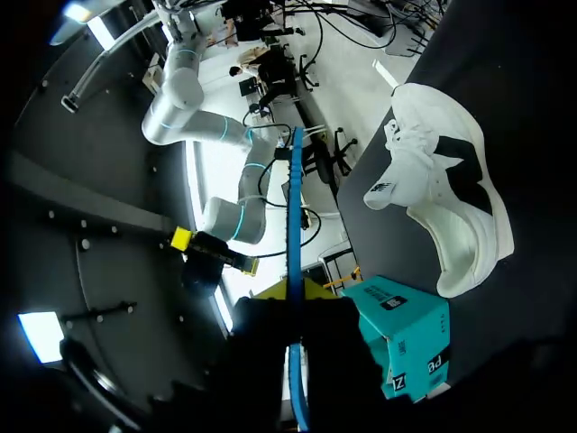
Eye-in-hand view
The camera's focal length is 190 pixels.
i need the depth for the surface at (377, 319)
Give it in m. 0.33
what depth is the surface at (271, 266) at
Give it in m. 3.07
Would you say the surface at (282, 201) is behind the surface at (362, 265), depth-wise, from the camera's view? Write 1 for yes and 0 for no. 1
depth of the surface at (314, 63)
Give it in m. 2.13
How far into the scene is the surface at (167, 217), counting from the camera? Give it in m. 2.75
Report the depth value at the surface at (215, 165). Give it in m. 3.35
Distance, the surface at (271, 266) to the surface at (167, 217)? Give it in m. 2.01
